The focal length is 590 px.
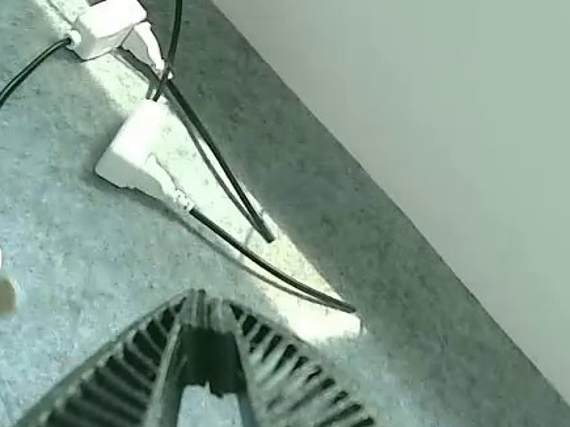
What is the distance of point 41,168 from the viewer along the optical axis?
0.32m

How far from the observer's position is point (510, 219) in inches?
16.06

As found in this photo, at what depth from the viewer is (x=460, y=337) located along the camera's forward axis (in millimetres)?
428

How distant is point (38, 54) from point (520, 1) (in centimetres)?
28.4

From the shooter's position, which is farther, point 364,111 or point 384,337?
point 364,111

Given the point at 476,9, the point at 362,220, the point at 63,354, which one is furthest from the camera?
the point at 362,220

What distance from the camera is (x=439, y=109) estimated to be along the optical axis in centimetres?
39.8

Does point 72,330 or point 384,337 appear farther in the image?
point 384,337

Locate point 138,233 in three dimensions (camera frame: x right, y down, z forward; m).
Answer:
(-0.083, 0.012, 0.332)

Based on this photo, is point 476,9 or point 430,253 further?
point 430,253

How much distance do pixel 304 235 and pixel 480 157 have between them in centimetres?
12.7

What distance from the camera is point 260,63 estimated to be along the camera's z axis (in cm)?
45.3

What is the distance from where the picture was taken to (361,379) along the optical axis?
0.37 m

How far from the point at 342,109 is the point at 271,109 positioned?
53mm

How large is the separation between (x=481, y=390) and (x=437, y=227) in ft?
0.38

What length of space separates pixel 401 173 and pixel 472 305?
112 millimetres

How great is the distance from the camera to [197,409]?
30.4 centimetres

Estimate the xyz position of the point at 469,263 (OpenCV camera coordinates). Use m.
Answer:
(0.136, 0.037, 0.444)

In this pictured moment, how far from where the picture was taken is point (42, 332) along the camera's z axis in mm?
281

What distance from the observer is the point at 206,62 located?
0.42 meters

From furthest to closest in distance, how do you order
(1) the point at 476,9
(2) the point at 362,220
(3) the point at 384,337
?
(2) the point at 362,220 > (3) the point at 384,337 > (1) the point at 476,9

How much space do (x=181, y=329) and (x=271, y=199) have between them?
0.930 feet

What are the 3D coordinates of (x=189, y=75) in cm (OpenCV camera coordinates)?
(-6.7, -9.7, 40.9)
